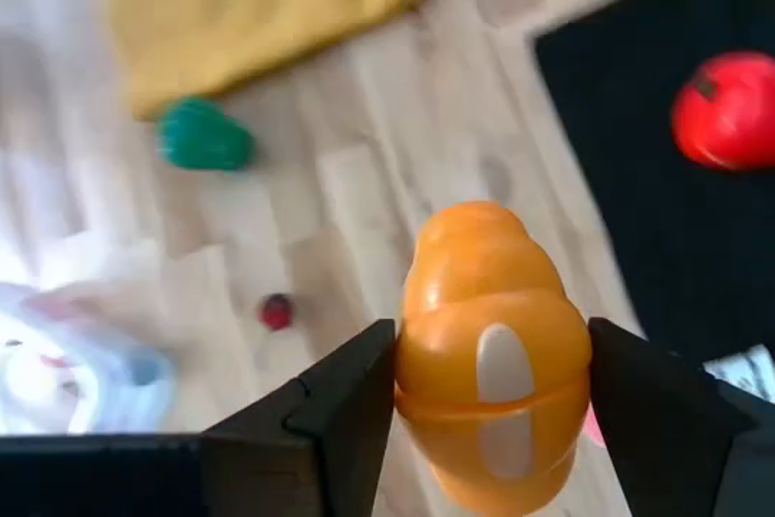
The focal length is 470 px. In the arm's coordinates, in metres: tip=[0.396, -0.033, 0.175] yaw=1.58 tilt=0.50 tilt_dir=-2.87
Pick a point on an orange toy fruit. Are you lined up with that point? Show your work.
Orange toy fruit: at (488, 358)
Going straight down, the gripper lands at: (499, 343)
Offset right in the image ~ -0.001 m
Offset up in the image ~ -0.002 m
Image right, in the arm's axes = (cos(yaw), sin(yaw)) = (cos(1.58), sin(1.58)) = (-0.009, 1.000)
Image up, in the arm's axes = (-sin(yaw), cos(yaw)) = (-1.000, -0.009)
Move = offset right * image right + offset up * image up = -0.001 * (-0.009, 1.000) + (-0.002) * (-1.000, -0.009) = (0.002, -0.001) m
Goal = tip + move = (0.396, -0.033) + (0.002, -0.001) = (0.398, -0.034) m
Length of the move = sqrt(0.002**2 + (-0.001)**2) = 0.002 m
Lined up (within 0.02 m)? 0.002 < 0.02, so yes
